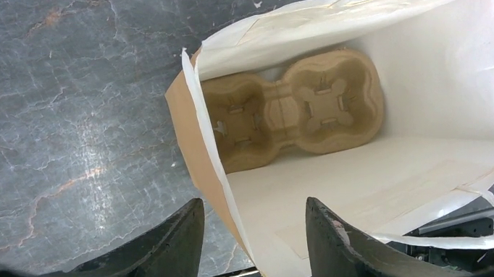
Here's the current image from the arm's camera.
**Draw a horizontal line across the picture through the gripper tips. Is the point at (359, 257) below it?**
yep

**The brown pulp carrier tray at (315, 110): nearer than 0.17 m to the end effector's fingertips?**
nope

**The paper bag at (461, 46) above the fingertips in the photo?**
yep

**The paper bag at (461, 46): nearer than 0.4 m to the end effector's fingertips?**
yep

